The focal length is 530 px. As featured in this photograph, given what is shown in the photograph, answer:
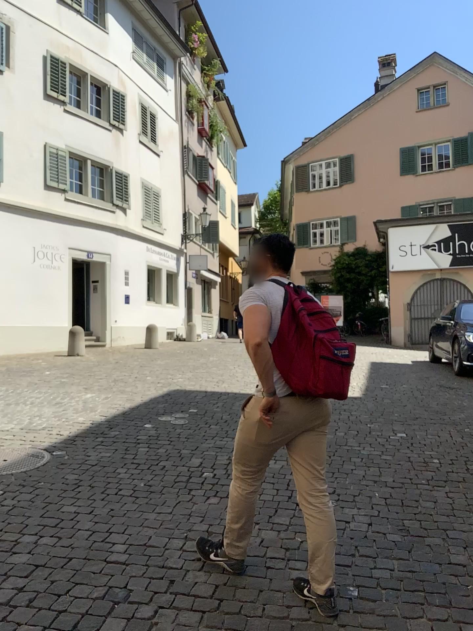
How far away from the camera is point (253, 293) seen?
2.42m

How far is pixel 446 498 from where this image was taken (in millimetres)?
3611

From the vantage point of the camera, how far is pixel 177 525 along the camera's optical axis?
3.22 metres

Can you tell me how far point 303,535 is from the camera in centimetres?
314

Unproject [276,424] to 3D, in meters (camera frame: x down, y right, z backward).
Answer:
(0.50, 0.17, -2.39)

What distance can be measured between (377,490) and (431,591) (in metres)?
1.26

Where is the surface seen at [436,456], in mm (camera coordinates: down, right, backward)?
(1215, 1695, -4488)

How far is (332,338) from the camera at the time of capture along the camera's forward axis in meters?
2.36

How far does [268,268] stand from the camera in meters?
2.47

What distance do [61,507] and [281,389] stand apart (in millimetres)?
2010

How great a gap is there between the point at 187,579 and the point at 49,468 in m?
2.03

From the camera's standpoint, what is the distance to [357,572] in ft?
8.79

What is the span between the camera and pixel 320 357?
2.29m

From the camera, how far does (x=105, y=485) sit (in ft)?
12.6

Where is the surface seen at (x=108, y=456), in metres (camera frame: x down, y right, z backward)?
(1.22, -1.11, -4.51)

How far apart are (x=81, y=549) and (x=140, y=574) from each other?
45 centimetres
